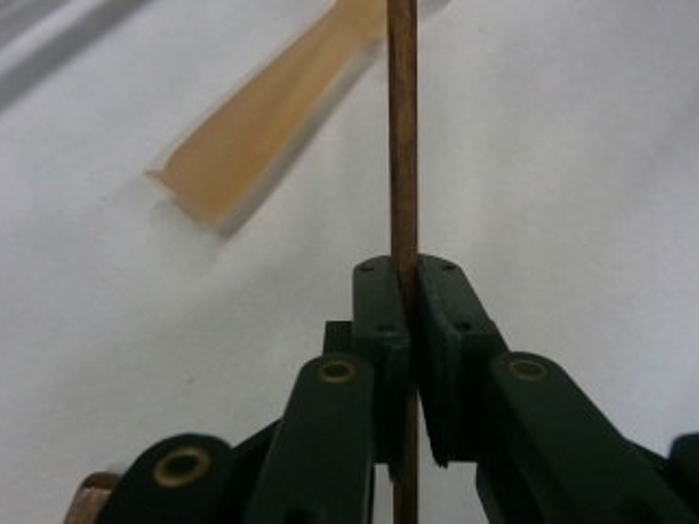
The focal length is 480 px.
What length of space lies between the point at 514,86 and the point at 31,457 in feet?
0.53

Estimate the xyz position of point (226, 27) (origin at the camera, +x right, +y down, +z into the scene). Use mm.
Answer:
(-35, -66, 134)

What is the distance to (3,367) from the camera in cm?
11.1

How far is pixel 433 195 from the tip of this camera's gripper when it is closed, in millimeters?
36

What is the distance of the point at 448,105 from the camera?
0.14 m

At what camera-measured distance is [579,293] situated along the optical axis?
13.7cm

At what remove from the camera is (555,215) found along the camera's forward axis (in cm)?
14.0

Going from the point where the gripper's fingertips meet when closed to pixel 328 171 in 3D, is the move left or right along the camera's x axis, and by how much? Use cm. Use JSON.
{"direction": "left", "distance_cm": 1.9}

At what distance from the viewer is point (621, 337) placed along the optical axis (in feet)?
0.45

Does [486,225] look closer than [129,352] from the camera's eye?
No

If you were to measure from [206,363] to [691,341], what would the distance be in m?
0.14

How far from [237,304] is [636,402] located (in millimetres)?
116

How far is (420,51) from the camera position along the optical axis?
143 millimetres

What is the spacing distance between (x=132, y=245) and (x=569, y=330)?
121mm

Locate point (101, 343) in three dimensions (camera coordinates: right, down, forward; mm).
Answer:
(-59, 20, 115)

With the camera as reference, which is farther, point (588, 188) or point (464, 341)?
point (588, 188)

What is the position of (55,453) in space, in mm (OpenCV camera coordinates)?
(-67, 44, 109)

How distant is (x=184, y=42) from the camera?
13.2 centimetres

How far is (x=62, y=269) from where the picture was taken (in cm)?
11.7

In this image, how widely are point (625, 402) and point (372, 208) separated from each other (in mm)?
92

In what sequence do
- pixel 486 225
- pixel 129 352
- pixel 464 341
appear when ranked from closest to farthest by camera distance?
pixel 464 341, pixel 129 352, pixel 486 225

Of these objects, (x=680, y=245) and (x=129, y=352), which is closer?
(x=129, y=352)

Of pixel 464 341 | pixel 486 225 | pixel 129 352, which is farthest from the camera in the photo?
pixel 486 225

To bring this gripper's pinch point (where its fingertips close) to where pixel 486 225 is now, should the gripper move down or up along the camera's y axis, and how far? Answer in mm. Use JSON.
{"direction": "up", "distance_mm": 18}

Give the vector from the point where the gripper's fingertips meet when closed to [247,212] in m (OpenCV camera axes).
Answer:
(-0.040, -0.021, 0.013)

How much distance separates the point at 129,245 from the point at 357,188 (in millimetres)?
60

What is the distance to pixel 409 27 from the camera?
0.09m
